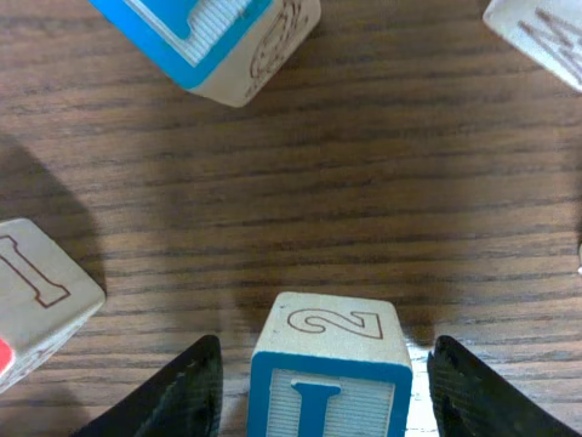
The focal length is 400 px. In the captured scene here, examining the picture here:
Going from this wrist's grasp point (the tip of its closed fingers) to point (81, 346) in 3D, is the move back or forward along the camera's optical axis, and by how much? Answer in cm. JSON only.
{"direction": "forward", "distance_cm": 1.7}

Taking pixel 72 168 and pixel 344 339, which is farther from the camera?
pixel 72 168

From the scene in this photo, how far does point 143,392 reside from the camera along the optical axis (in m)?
0.068

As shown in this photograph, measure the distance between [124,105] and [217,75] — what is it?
4.2 cm

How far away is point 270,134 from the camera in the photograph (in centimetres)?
9.5

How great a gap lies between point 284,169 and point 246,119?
0.015 m

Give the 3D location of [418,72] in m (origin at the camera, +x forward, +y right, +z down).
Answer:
(0.088, 0.029, -0.034)

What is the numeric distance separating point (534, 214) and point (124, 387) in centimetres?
11.8

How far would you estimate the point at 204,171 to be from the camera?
99mm

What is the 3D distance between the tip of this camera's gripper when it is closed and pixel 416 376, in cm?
2.8

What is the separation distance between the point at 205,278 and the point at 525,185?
83 mm

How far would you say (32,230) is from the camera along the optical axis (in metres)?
0.103

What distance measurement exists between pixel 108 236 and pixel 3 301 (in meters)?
0.027

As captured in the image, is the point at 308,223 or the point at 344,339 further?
the point at 308,223

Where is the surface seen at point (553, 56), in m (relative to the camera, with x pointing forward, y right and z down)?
(0.078, 0.055, -0.034)

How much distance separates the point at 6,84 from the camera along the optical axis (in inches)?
4.01

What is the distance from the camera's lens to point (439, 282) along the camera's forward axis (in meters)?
0.096

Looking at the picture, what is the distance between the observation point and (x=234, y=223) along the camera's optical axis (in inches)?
3.96

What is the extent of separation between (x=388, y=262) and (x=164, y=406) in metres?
0.058

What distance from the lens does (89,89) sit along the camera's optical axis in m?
0.099

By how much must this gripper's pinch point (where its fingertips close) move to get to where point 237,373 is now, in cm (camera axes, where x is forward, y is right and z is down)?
(1.3, -2.1, 0.8)

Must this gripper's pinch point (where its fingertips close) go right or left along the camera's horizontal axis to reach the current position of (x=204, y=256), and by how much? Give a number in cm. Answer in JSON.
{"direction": "left", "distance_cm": 2.9}

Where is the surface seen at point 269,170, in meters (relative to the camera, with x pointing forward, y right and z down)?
(0.097, -0.005, -0.012)

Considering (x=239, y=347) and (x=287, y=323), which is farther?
(x=239, y=347)

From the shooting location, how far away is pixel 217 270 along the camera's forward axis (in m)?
0.103
